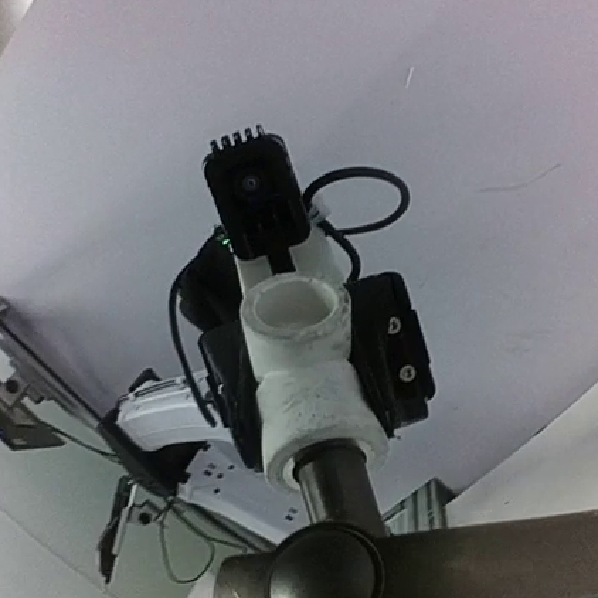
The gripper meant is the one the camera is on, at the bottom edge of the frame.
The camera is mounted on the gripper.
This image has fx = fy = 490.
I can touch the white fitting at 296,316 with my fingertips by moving 2cm left, 2cm up and 8cm forward.
